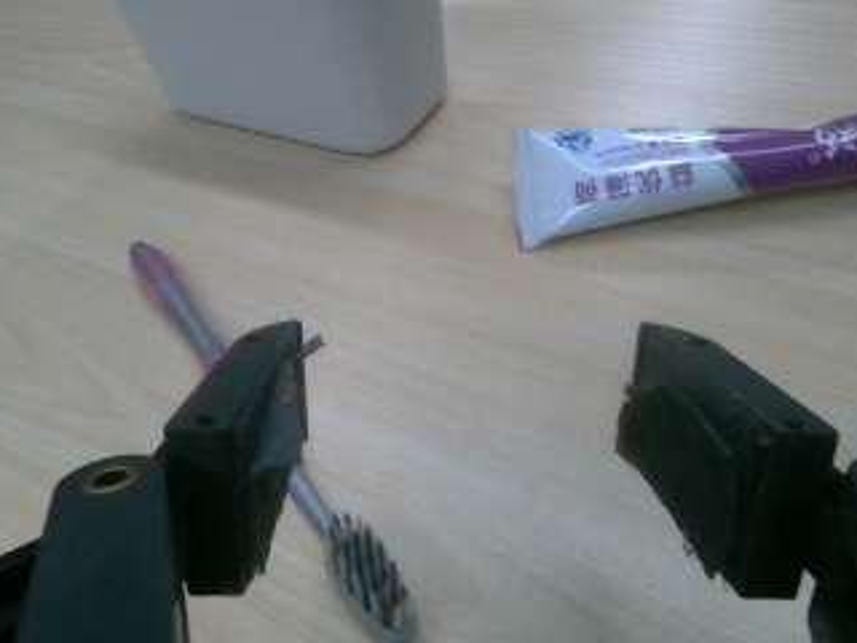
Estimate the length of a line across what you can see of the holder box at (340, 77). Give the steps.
Actual span ≈ 14.0 cm
Endpoints: (159, 77), (445, 77)
Span in pixels = 445 - 159 = 286 px
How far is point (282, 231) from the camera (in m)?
0.232
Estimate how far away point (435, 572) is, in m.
0.143
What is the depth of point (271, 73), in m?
0.240
